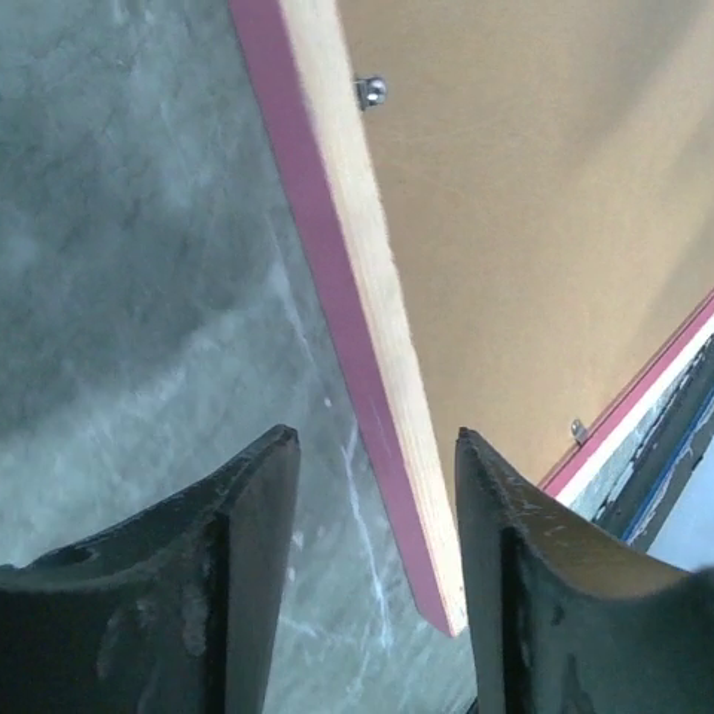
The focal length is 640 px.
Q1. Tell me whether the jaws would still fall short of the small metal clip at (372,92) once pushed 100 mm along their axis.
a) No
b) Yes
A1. a

